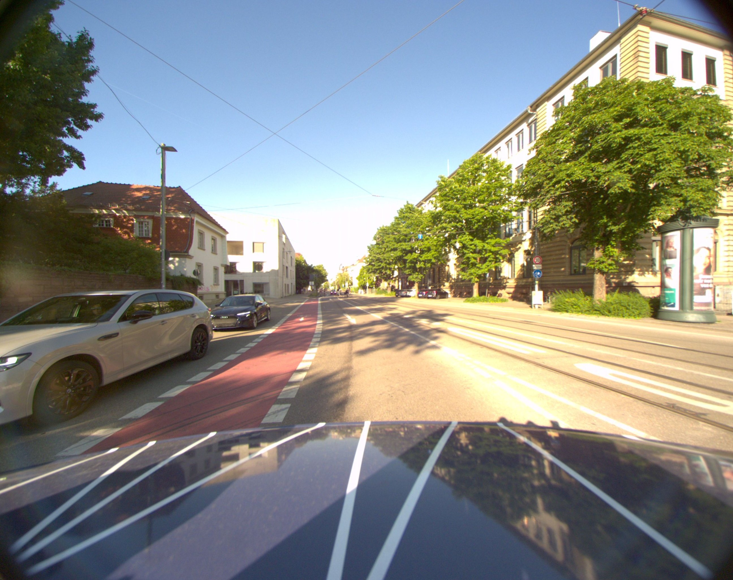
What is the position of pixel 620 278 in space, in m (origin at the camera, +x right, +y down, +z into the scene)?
(17.79, -1.01, 18.14)

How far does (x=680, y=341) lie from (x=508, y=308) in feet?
40.5

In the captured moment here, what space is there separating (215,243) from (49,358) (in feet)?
90.7

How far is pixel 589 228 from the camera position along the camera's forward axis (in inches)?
573

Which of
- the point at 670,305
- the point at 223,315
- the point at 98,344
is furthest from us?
the point at 670,305

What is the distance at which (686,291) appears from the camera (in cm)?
1097

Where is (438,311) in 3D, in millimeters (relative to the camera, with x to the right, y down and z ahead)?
(4848, 1295, 17750)

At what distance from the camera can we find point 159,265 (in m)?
15.5

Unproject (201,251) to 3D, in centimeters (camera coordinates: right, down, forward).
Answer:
(-1544, -383, 2386)

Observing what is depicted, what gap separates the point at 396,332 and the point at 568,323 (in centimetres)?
827

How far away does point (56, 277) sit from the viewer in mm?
9766

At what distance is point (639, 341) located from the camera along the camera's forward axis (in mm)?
7907

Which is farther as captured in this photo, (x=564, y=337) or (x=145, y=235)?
(x=145, y=235)

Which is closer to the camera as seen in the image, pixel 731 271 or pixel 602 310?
pixel 602 310

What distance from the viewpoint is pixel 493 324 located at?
1162 cm

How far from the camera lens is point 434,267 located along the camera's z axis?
49.0 m

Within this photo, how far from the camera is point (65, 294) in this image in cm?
1011

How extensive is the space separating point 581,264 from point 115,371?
2776 centimetres

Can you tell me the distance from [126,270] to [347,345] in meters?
15.0

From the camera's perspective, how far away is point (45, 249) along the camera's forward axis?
37.4 feet

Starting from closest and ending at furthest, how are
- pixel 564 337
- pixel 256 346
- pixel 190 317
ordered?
1. pixel 190 317
2. pixel 256 346
3. pixel 564 337

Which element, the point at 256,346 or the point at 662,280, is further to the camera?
the point at 662,280

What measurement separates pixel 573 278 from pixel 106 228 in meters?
37.9
